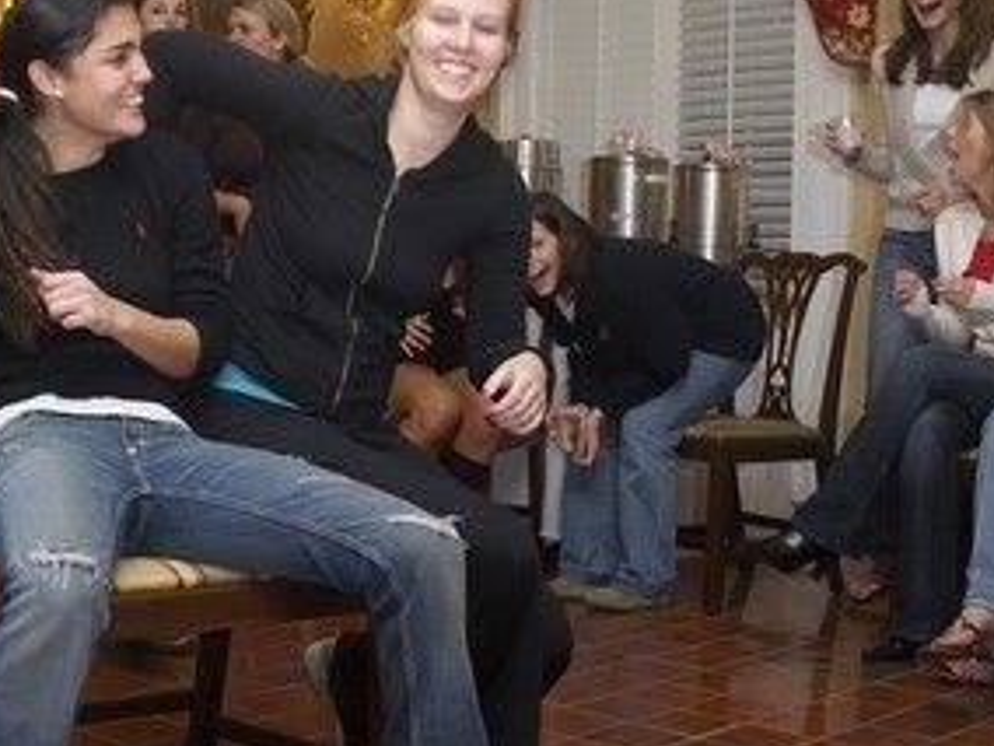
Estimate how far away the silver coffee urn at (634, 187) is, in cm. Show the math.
Opposite edges: (630, 134), (630, 238)
Real span ≈ 31.5 cm
Span in the image = 238 − 134 = 104 px
Focal length ≈ 1680 px
Depth = focal length × real span / span in the image = 1680 × 31.5 / 104 = 508.8 cm
